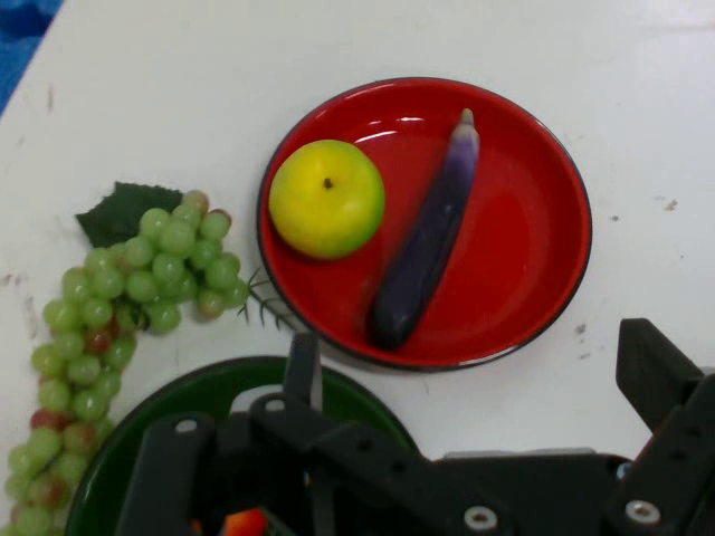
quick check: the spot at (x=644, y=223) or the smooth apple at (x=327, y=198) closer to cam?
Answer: the smooth apple at (x=327, y=198)
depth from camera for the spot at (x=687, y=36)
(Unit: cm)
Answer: 62.0 cm
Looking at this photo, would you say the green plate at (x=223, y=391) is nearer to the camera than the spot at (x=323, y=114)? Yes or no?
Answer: yes
